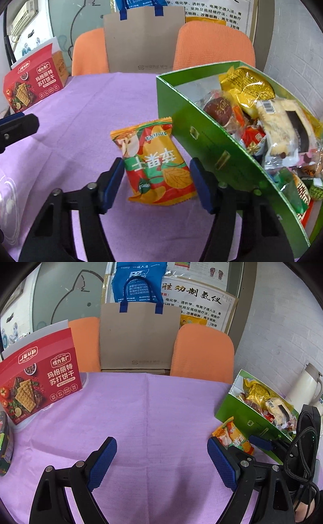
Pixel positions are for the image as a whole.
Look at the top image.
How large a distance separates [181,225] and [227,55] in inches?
22.06

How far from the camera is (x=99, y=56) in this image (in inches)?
23.83

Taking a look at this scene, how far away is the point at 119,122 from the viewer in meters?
0.186

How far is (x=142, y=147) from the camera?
0.436 feet

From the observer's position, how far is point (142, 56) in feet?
1.873

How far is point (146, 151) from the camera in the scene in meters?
0.132

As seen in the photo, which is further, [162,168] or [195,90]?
[195,90]

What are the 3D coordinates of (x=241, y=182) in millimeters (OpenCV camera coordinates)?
(64, 41, 81)

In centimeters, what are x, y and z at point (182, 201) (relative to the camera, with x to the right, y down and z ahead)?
(2.1, 6.9, 11.1)

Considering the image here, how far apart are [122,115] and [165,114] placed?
0.240ft

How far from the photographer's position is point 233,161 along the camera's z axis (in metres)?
0.084

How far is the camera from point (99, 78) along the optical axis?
29.3 centimetres

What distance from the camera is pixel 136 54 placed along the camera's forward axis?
0.567 metres

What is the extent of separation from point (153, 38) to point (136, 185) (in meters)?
0.627

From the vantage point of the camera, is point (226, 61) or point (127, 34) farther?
point (127, 34)

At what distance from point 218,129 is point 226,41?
51.4 centimetres

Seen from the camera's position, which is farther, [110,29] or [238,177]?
[110,29]
